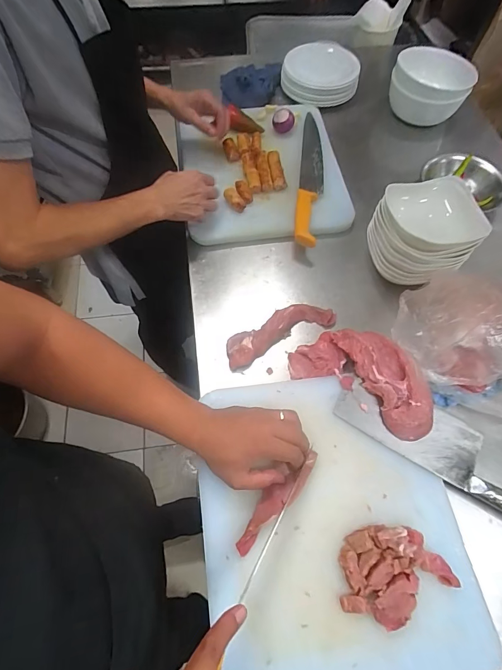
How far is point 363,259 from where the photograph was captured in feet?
2.299

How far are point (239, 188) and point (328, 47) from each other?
510mm

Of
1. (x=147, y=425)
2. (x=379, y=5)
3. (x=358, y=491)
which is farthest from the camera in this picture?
(x=379, y=5)

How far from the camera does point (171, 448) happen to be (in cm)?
138.4

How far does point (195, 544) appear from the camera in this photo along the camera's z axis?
48.13 inches

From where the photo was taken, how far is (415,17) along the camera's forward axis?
168.5 centimetres

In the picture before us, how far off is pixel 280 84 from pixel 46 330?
901mm

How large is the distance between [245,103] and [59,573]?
1007 millimetres

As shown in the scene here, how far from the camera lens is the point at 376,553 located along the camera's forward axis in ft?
1.480

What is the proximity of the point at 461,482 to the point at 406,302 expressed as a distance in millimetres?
280

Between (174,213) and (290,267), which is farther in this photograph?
(290,267)

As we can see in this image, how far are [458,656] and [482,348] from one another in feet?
1.269

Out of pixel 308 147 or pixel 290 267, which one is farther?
pixel 308 147

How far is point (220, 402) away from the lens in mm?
558

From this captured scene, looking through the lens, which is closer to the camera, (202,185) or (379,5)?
(202,185)

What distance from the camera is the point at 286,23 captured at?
3.886ft

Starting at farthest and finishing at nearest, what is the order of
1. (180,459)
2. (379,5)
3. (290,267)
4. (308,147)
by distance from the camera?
(180,459), (379,5), (308,147), (290,267)

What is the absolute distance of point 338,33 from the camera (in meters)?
1.192

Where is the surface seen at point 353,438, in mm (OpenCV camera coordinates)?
(153, 154, 528)

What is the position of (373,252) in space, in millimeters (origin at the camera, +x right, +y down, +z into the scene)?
(232, -156, 673)

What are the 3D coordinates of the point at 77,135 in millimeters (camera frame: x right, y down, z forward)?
(-248, -284, 506)

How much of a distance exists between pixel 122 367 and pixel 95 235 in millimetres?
226

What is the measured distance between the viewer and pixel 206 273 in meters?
0.691
